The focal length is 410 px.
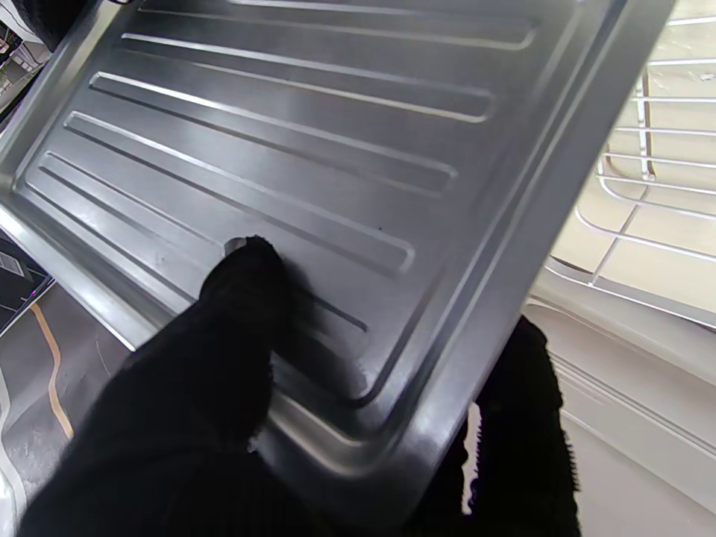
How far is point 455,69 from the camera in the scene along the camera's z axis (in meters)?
0.12

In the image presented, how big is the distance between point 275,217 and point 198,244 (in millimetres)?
30

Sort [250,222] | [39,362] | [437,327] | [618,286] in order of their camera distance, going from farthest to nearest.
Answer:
1. [39,362]
2. [618,286]
3. [250,222]
4. [437,327]

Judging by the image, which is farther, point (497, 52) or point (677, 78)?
point (677, 78)

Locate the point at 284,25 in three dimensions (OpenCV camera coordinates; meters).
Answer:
(-0.028, -0.091, 0.153)

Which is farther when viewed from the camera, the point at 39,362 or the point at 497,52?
the point at 39,362

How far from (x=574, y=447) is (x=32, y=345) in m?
1.21

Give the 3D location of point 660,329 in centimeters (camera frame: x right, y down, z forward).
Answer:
(33.9, 6.9, 49.5)

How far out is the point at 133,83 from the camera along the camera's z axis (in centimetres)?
17.6

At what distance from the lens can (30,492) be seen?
0.74m

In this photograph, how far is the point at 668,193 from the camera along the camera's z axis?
1.137 ft

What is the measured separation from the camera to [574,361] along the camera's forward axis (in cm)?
50.5

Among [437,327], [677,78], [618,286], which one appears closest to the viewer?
[437,327]

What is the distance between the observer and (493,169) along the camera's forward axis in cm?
11.1

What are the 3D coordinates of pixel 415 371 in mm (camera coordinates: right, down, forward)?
(14, 25, 100)

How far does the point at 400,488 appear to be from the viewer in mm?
89

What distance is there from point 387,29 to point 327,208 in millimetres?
63

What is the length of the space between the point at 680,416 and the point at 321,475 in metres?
0.51

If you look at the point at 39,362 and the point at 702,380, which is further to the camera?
the point at 39,362

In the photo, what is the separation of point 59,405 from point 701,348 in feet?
3.62

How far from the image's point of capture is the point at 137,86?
0.17 meters

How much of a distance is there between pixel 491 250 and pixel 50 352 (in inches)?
46.08

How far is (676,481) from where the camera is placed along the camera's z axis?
42.9cm
